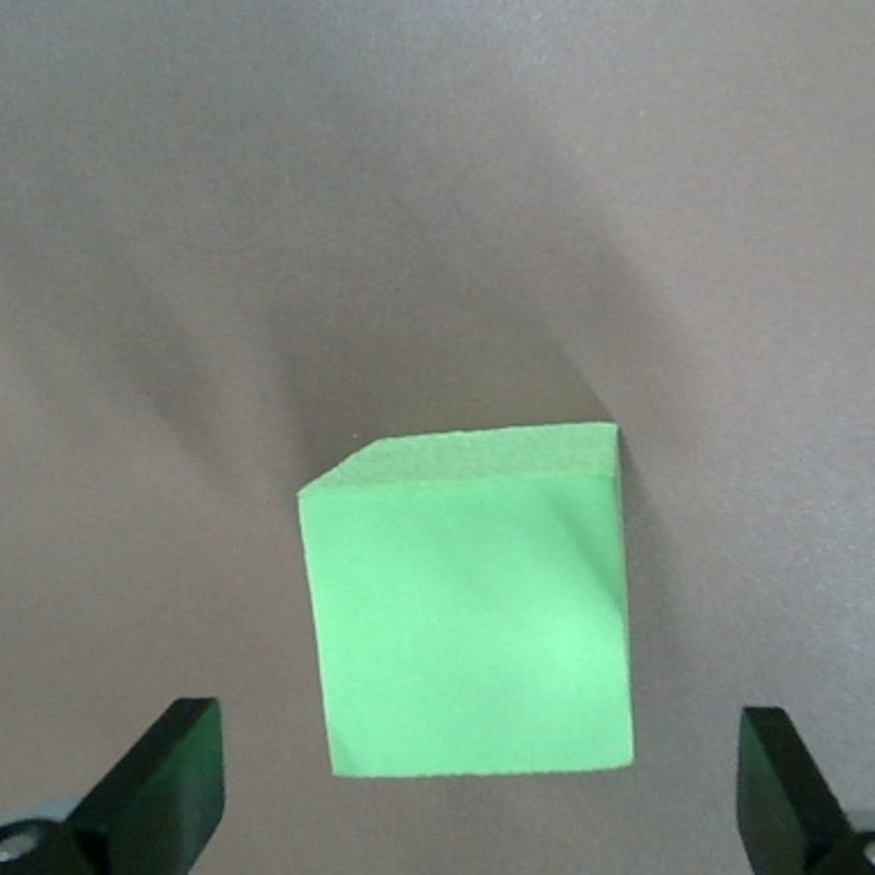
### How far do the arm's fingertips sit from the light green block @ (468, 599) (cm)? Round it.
3 cm

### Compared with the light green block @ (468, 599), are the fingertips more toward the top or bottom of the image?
bottom

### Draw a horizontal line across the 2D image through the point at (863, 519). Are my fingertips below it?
yes

